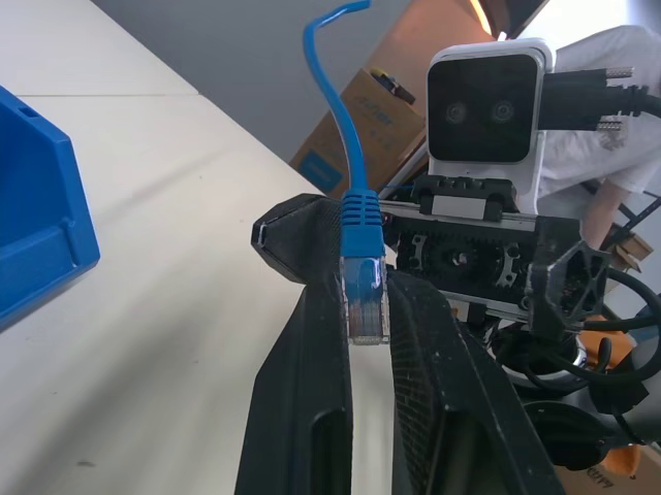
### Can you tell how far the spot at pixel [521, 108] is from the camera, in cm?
About 14.9 cm.

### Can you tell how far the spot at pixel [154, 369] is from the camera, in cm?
About 22.1 cm.

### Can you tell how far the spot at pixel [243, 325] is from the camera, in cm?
About 29.2 cm.

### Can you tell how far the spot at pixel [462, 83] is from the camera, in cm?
About 15.5 cm.

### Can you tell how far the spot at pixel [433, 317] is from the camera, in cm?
About 7.4 cm.

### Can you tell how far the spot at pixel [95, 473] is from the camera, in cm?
About 16.9 cm.

